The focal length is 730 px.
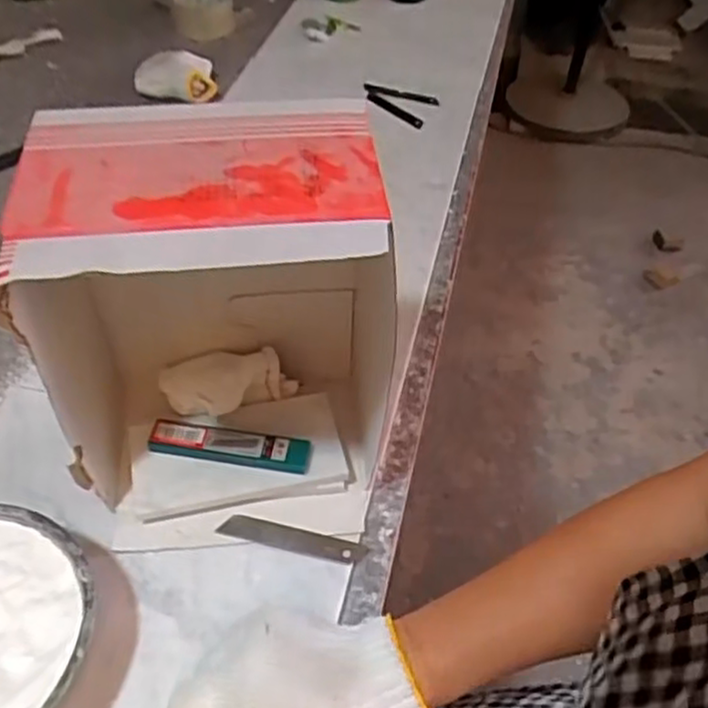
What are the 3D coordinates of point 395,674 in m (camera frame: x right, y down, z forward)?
(0.022, 0.171, 0.381)

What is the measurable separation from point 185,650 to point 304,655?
10.7cm

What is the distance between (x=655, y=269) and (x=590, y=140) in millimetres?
691

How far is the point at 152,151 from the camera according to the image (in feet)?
1.26

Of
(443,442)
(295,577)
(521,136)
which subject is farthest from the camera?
(521,136)

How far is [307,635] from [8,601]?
0.605ft

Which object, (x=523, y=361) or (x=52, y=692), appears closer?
(x=52, y=692)

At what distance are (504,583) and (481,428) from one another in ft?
4.02

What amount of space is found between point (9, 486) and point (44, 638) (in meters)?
0.16

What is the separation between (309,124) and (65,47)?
83.9 centimetres

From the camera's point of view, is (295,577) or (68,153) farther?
(295,577)

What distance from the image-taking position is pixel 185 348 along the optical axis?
0.54m

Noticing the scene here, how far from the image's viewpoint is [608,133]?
8.364 feet

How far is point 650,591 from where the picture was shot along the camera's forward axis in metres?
0.28

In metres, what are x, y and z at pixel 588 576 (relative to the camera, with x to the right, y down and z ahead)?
(0.127, 0.120, 0.390)

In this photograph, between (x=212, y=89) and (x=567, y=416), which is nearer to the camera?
(x=212, y=89)

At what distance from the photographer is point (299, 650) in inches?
14.85

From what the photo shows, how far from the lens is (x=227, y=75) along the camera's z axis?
1.03 meters

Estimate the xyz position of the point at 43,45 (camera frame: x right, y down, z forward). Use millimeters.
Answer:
(-447, -443, 1056)

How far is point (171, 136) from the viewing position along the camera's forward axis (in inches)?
15.61

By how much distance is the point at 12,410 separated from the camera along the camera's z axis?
578mm

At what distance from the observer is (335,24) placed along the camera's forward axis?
1.11 m

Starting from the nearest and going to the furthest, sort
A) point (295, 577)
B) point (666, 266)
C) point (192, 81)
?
1. point (295, 577)
2. point (192, 81)
3. point (666, 266)
